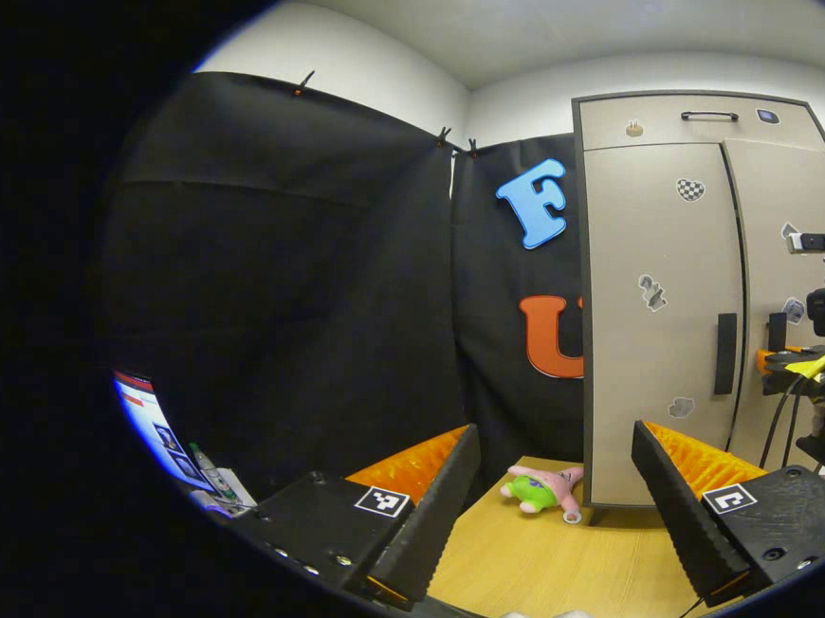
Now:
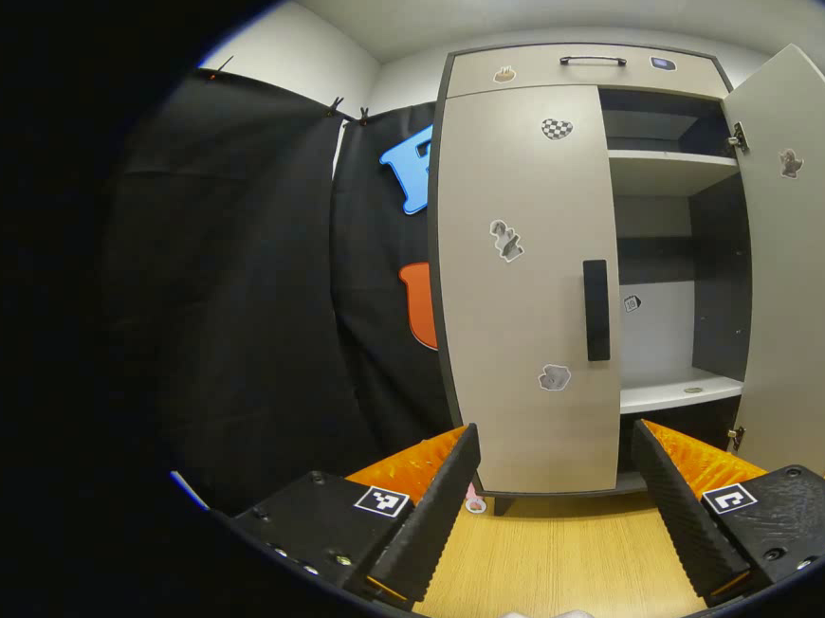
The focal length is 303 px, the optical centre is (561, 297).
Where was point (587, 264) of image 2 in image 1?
[721, 317]
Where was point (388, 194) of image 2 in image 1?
[506, 228]
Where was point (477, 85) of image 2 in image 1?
[611, 139]
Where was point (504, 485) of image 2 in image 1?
[605, 498]
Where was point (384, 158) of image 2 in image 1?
[500, 193]
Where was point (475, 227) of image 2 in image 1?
[624, 279]
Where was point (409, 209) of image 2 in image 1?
[528, 244]
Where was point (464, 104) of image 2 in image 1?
[601, 158]
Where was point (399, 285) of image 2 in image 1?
[519, 315]
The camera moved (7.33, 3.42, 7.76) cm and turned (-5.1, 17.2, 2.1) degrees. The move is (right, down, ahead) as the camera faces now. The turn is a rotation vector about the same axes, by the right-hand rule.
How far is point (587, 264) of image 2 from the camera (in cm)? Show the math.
Same point in image 1: (721, 317)
Lens distortion: too large to triangulate
Estimated depth ≈ 37.9 cm
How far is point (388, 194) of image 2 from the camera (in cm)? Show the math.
Same point in image 1: (506, 228)
Lens distortion: too large to triangulate
Estimated depth ≈ 84.8 cm
